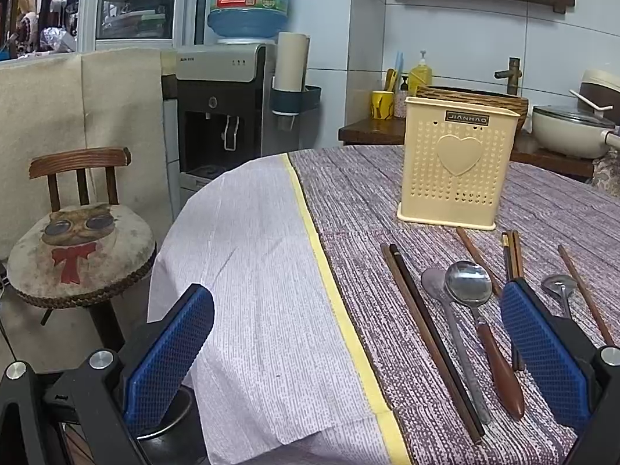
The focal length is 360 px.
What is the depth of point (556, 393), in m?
0.066
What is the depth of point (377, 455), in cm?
15.5
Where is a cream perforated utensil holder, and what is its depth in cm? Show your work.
Pixel: (457, 146)
Opposite edges: (404, 158), (506, 169)
Span in pixels = √((506 - 404)² + (169 - 158)²) = 103 px
Physical span ≈ 12.9 cm
Distance from the camera = focal length · physical span / span in pixels = 360 · 12.9 / 103 = 45.1 cm
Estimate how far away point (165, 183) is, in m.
1.040
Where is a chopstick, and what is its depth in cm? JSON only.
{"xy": [395, 262], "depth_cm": 35.1}
